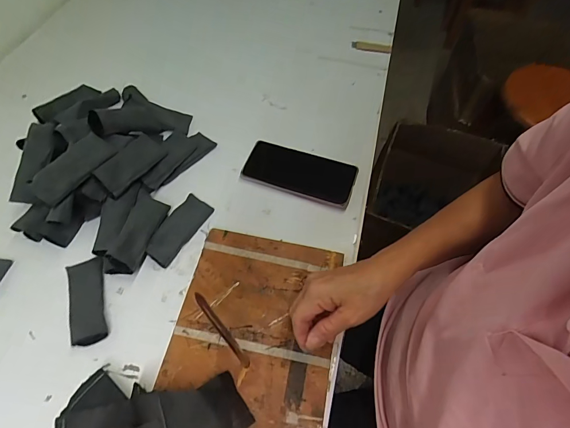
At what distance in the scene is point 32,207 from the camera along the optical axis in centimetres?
45.9

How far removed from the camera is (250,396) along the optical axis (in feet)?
1.222

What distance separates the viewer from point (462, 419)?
0.871 ft

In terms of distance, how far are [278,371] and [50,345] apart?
260mm

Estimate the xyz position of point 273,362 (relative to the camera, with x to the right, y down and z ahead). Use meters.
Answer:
(-0.013, 0.161, 0.390)

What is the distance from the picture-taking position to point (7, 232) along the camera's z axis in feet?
1.520

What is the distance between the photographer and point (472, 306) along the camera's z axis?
11.75 inches

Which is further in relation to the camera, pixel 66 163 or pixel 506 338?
pixel 66 163

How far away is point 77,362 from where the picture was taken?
0.397 meters

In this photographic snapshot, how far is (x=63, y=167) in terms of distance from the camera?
1.389 ft

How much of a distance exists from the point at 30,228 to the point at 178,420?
1.008 ft

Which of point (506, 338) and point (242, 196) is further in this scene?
point (242, 196)

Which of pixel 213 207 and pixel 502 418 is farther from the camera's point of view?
pixel 213 207

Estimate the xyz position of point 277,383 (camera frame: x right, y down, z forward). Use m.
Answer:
(-0.008, 0.179, 0.380)

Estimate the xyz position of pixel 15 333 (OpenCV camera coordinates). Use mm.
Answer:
(-310, 137, 414)

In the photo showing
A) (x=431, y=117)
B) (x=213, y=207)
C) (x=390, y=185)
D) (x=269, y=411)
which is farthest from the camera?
(x=431, y=117)

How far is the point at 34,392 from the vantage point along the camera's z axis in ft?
1.258

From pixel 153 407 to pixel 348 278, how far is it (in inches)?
8.42

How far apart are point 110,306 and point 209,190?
192 mm

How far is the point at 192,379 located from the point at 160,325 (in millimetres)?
78

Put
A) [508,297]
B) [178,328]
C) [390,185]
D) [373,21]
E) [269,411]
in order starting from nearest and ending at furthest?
[508,297], [269,411], [178,328], [373,21], [390,185]

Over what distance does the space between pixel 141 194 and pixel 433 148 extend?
791 mm

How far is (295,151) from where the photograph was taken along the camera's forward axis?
54.8 centimetres
